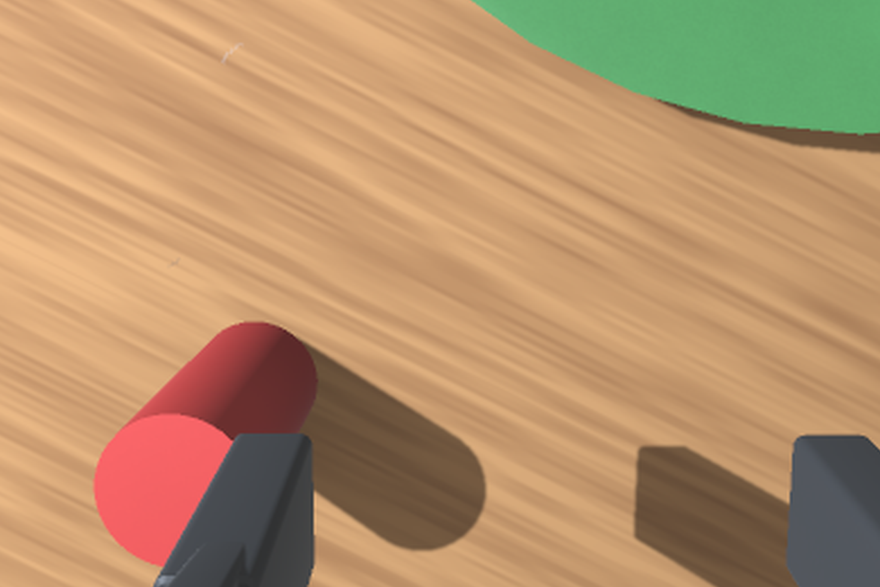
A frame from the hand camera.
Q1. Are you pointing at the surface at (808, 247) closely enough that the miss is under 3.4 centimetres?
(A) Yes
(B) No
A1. (B)

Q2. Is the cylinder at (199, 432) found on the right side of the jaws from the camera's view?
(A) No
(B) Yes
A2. (A)

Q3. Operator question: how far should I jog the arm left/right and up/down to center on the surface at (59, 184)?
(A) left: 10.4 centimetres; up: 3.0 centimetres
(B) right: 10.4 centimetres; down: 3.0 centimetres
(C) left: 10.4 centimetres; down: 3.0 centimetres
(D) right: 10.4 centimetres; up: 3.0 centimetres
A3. (A)

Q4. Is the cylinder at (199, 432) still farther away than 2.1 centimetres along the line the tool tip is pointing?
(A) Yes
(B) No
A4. (A)

